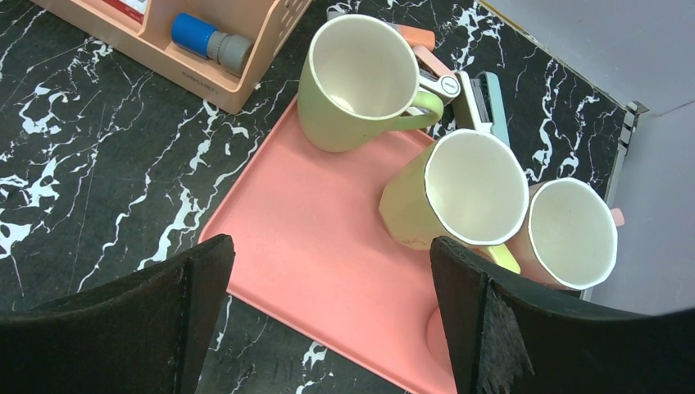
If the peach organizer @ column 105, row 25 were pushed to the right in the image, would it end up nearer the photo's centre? yes
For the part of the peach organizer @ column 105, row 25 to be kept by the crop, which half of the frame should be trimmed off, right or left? right
